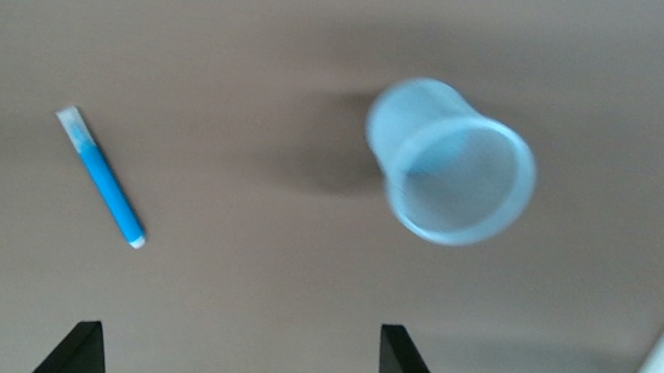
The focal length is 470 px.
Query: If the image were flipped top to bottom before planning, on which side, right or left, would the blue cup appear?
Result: right
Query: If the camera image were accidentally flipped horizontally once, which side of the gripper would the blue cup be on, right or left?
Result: left
